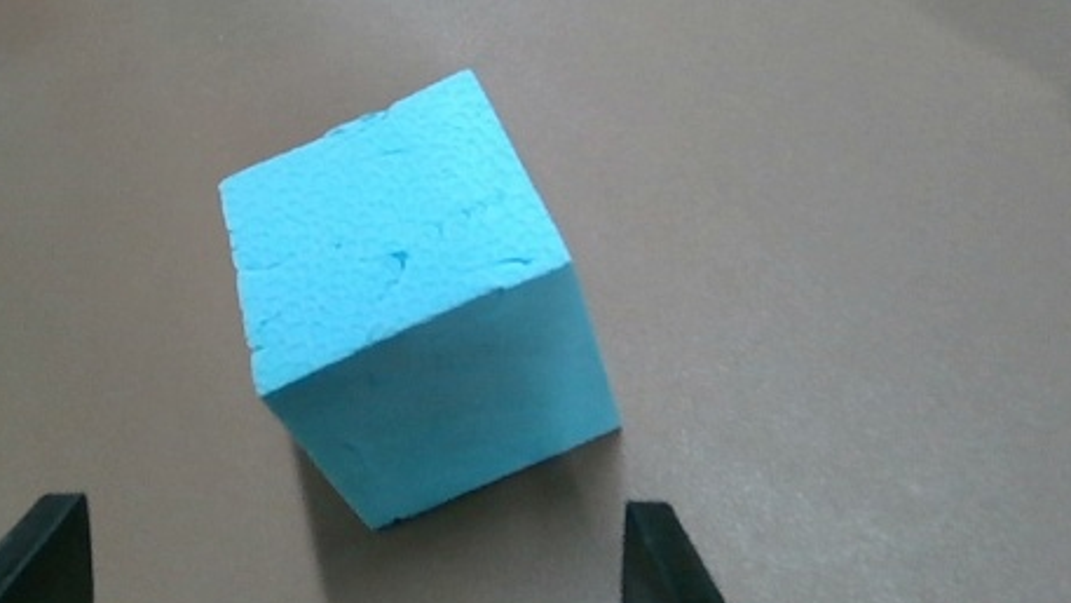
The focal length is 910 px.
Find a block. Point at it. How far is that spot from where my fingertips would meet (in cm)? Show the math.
Where the fingertips would meet: pixel (365, 519), depth ≈ 16.4 cm
Block: pixel (415, 292), depth ≈ 16.3 cm
Forward = object depth - fingertip depth = 16.3 - 16.4 = -0.1 cm
Right of the fingertips ≈ 0.9 cm
Down from the fingertips ≈ -4.1 cm
Distance = sqrt(forward^2 + right^2 + down^2) = sqrt((-0.1)^2 + 0.9^2 + (-4.1)^2) = 4.2 cm
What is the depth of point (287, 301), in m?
0.170
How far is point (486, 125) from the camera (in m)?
0.185
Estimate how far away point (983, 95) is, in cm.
22.8
